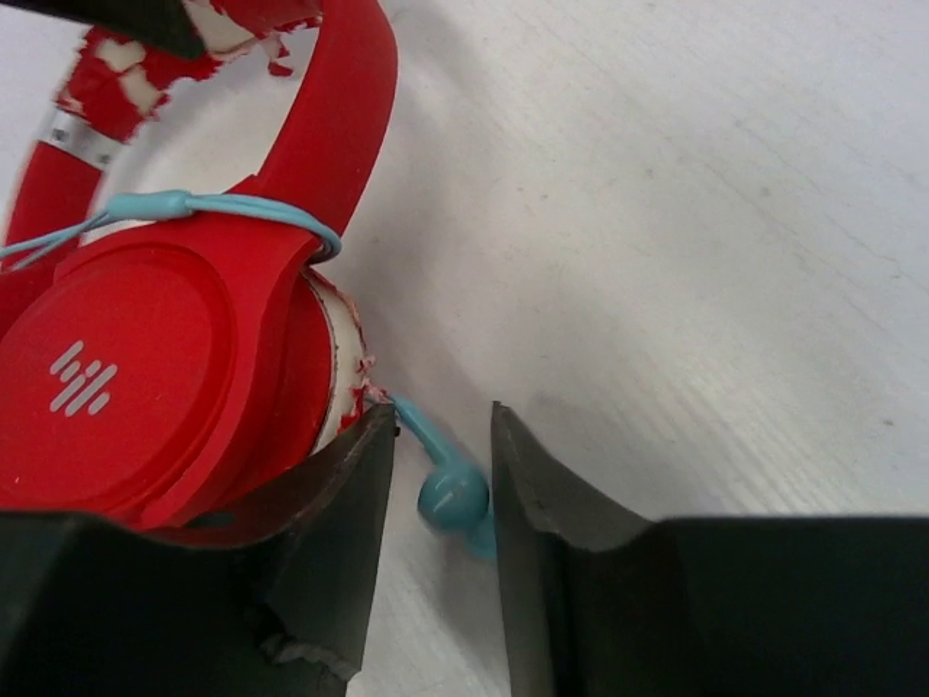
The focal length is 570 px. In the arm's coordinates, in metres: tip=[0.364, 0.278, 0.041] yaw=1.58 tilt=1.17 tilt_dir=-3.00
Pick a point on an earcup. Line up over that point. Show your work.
Earcup: at (145, 385)
Where the gripper would land: (466, 431)
Gap right in the image ≈ -0.046 m
Gap up in the image ≈ 0.001 m
Image right, in the arm's axes = (cos(yaw), sin(yaw)) = (cos(1.58), sin(1.58)) = (-0.009, 1.000)
Image up, in the arm's axes = (-sin(yaw), cos(yaw)) = (-1.000, -0.009)
Move = gap right · image right + gap up · image up = -0.046 · (-0.009, 1.000) + 0.001 · (-1.000, -0.009) = (-0.001, -0.046) m
Goal = tip + move = (0.364, 0.278) + (-0.001, -0.046) = (0.363, 0.232) m
Length of the move = √((-0.001)² + (-0.046)²) = 0.046 m
Lined up before moving (within 0.02 m)? 0.046 ≥ 0.02, so no
